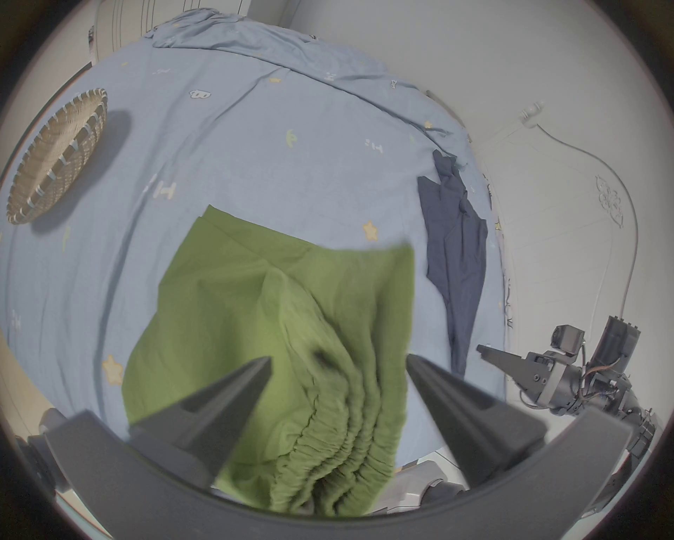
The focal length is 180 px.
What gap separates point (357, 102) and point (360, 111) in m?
0.051

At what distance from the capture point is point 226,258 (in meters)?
0.209

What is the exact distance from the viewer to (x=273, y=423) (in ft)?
0.613

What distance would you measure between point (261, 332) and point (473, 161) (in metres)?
1.183

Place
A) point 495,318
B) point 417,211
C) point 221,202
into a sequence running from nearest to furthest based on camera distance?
point 221,202
point 417,211
point 495,318

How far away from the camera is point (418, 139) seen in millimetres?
507

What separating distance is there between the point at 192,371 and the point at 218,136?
1.139 ft

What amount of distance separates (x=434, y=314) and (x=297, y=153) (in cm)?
40.5

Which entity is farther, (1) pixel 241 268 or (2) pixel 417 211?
(2) pixel 417 211

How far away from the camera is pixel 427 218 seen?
0.397 m

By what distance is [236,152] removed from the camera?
234 mm

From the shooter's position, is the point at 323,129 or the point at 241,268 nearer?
the point at 241,268

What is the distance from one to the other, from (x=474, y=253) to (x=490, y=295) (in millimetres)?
171

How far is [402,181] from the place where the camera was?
39.3 centimetres

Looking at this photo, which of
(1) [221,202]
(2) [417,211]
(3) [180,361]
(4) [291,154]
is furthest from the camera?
(2) [417,211]

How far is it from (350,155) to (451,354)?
0.480m

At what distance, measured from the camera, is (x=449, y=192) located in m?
0.456

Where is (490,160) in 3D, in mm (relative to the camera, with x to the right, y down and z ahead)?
(877, -631, 744)

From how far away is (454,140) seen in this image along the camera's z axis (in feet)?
1.808

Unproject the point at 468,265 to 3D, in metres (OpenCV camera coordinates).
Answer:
(0.358, -0.011, 0.431)

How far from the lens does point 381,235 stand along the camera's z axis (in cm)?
32.1

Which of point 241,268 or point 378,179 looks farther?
point 378,179

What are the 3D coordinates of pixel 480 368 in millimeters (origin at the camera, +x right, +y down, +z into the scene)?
(410, 281, 394)
